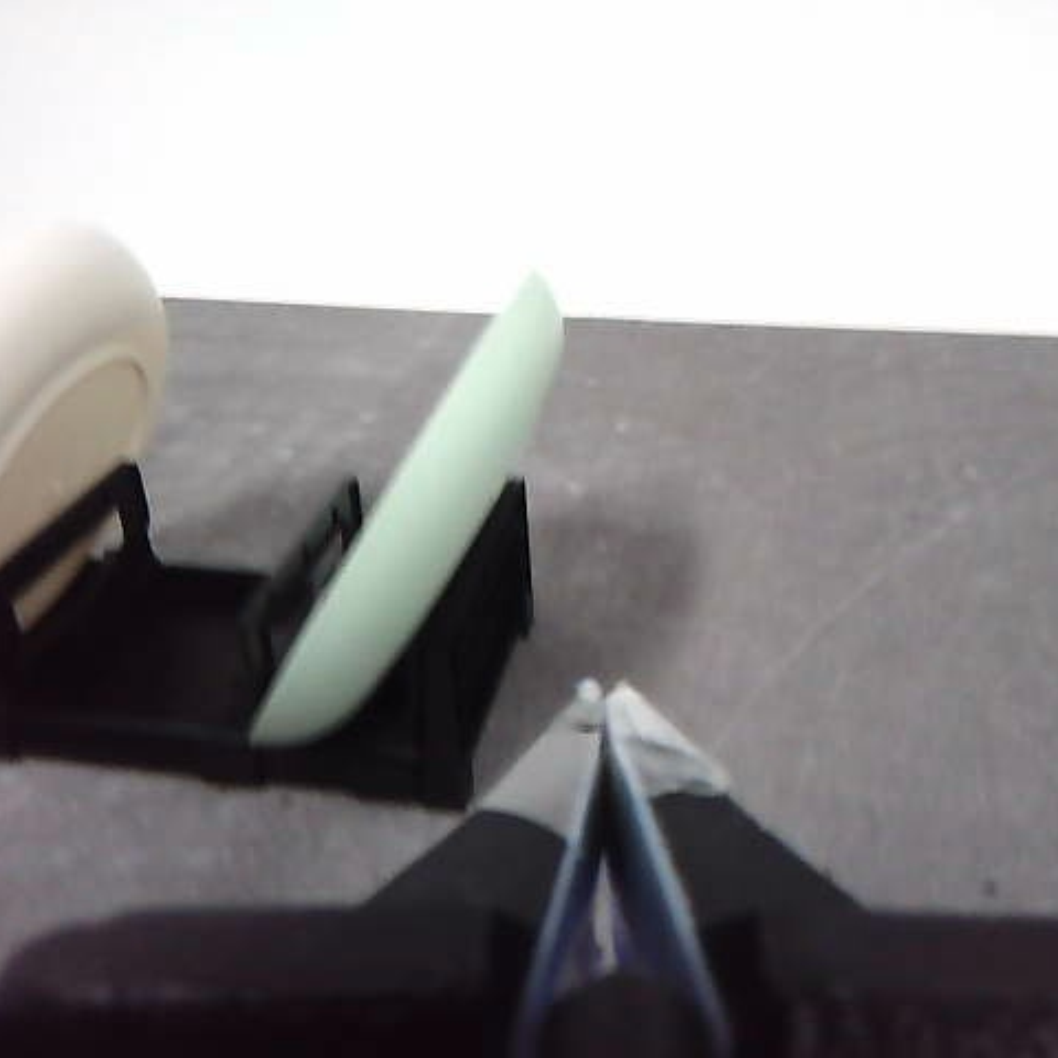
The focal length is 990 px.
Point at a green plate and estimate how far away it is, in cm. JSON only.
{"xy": [424, 519], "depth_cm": 27.5}
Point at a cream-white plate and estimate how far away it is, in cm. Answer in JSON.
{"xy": [16, 422], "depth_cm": 32.8}
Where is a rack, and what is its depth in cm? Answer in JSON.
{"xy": [415, 706], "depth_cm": 34.4}
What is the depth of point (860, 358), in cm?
71.8
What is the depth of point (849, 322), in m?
0.772
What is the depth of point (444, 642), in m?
0.321
